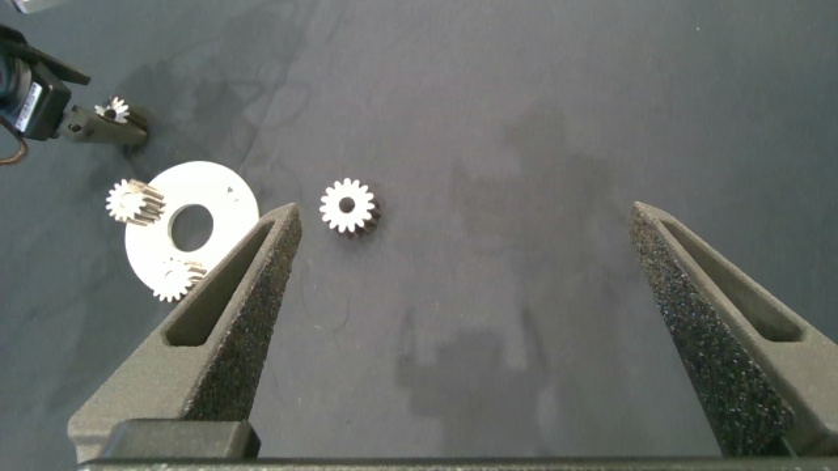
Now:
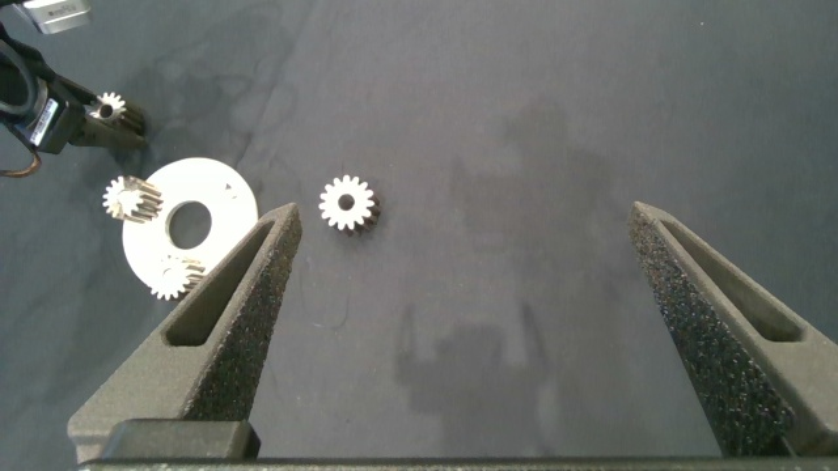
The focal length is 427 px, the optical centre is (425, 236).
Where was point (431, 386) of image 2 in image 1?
[431, 388]
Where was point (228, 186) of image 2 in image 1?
[230, 189]
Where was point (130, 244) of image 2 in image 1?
[132, 246]
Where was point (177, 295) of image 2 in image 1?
[179, 297]
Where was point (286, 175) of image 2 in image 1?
[287, 178]
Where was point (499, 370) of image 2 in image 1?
[499, 372]
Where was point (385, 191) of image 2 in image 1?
[385, 194]
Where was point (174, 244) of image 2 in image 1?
[176, 246]
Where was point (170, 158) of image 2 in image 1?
[173, 162]
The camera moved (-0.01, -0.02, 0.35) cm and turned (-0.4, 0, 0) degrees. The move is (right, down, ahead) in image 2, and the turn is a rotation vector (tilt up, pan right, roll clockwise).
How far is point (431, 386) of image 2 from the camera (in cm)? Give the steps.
In image 1: (431, 388)
Lens distortion: small
Without the rotation = (431, 388) rotated by (0.4, 0, 0) degrees = (431, 385)
Parallax in y = 385 - 386 = -1 px, too small to triangulate
Depth by eye ≈ 37.5 cm
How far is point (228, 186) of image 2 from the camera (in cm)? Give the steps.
In image 1: (230, 189)
Lens distortion: small
Without the rotation = (230, 189) rotated by (0.4, 0, 0) degrees = (230, 186)
Parallax in x = 230 - 228 = 2 px, too small to triangulate
Depth by eye ≈ 41.9 cm
